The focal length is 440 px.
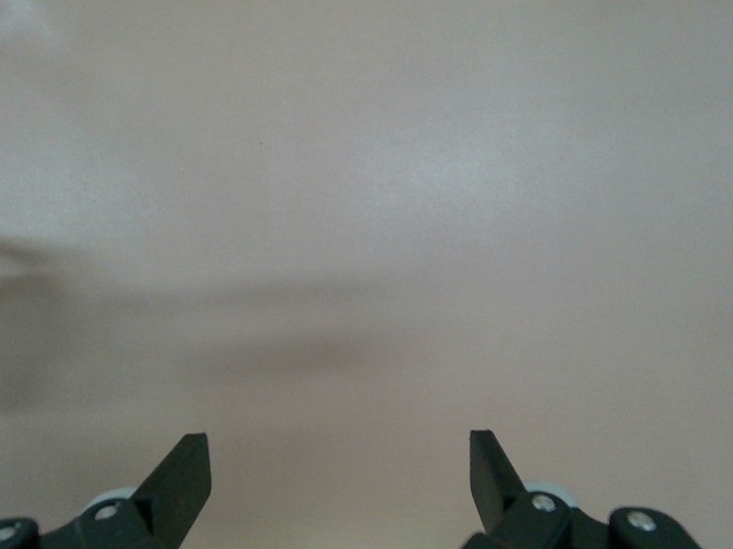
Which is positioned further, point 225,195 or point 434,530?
point 434,530

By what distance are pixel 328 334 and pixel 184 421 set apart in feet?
0.836

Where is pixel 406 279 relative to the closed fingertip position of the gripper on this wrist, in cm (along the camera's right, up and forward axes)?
(6.1, 5.5, 45.1)

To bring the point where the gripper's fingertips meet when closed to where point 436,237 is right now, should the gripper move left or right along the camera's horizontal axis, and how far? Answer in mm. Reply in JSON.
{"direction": "right", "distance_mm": 103}

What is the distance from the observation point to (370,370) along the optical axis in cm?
63.4

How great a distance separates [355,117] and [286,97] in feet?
0.311

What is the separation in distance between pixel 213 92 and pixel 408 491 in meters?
0.631

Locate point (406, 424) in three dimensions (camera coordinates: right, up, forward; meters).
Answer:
(0.053, -0.217, 0.644)

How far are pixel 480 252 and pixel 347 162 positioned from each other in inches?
8.54

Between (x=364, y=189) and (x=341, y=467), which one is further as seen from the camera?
(x=341, y=467)

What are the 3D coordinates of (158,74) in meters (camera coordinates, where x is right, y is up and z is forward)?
(-0.281, 0.269, 0.586)

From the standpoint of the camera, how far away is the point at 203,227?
2.015 feet

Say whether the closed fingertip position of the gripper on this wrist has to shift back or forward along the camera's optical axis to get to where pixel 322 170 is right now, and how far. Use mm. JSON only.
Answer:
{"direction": "forward", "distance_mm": 434}

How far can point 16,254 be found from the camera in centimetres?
62.9

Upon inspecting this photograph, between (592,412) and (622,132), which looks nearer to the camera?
(622,132)

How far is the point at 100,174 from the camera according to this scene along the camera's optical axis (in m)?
0.608

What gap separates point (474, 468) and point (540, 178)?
0.524 meters

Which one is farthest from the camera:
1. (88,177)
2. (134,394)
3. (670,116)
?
(134,394)

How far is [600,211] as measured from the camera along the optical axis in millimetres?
592

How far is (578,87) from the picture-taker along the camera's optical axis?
570 millimetres

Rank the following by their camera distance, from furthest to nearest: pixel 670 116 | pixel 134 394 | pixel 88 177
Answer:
pixel 134 394 > pixel 88 177 > pixel 670 116

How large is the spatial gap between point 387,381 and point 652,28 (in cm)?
57.8

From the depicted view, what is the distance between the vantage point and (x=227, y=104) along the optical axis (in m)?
0.589

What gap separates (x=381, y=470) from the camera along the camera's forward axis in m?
0.655

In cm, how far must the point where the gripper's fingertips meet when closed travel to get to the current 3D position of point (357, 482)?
55.5

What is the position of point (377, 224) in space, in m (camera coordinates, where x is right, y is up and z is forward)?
(0.011, 0.070, 0.606)

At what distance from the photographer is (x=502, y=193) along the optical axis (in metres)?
0.594
